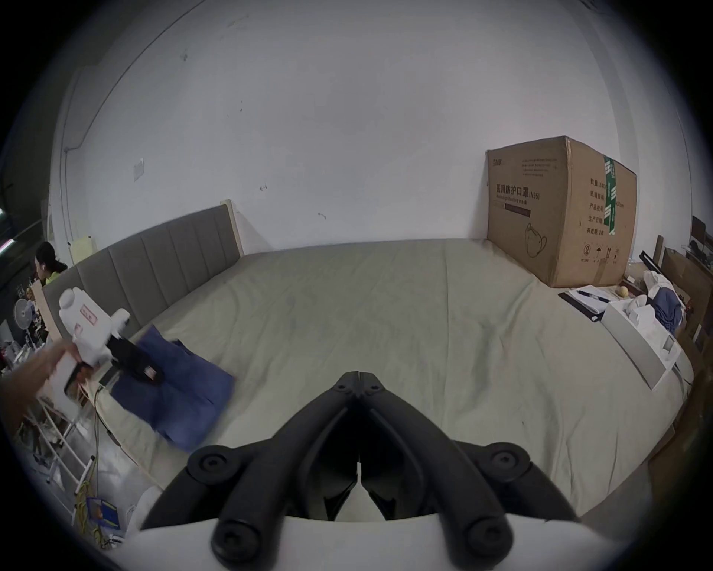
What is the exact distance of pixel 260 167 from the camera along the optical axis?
40.19 inches

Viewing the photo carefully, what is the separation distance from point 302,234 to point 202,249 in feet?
1.866

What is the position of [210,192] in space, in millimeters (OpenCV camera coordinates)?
(-971, -623, 1109)

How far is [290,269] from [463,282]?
2.194ft

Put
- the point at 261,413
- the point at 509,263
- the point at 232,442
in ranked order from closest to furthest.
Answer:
the point at 232,442 < the point at 261,413 < the point at 509,263

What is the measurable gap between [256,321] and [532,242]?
97.2 centimetres

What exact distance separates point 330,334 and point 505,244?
0.898 metres

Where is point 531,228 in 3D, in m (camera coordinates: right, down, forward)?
(0.665, -0.219, 0.604)

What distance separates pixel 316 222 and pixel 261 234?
372 mm

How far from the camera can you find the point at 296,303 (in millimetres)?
592

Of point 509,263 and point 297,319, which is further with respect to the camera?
point 509,263

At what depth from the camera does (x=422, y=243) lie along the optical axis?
3.278ft

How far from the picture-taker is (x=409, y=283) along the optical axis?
635 millimetres

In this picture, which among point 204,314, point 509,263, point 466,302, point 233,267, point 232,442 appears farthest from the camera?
point 233,267

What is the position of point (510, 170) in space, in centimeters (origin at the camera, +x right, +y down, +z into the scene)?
(66.9, -50.2, 66.6)

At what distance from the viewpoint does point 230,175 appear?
105.0 centimetres

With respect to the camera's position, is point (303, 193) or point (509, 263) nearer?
point (509, 263)

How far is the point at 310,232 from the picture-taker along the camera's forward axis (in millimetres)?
1169

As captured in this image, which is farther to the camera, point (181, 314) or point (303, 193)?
point (303, 193)

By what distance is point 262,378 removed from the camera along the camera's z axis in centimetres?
35.0

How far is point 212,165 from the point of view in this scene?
3.359 ft

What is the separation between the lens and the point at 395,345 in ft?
1.325

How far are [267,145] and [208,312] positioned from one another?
95.2 cm
